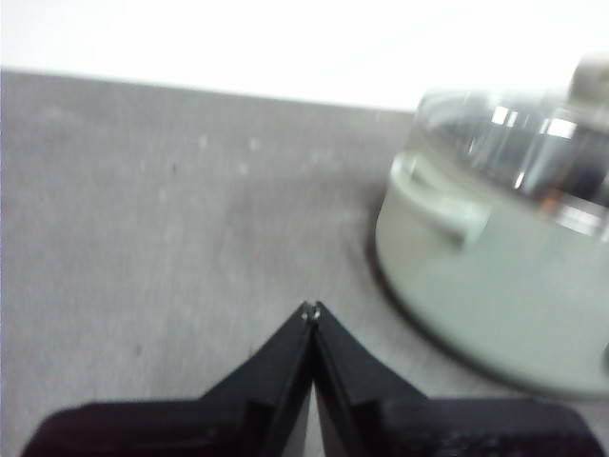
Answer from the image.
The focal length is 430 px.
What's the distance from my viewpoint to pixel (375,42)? 71.9 centimeters
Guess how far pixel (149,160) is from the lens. 48.1 centimeters
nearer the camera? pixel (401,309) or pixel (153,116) Pixel (401,309)
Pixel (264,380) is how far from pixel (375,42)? 72.8 centimeters
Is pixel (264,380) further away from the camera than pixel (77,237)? No
